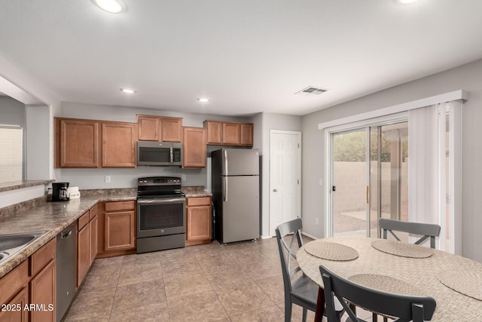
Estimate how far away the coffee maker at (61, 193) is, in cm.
320.5
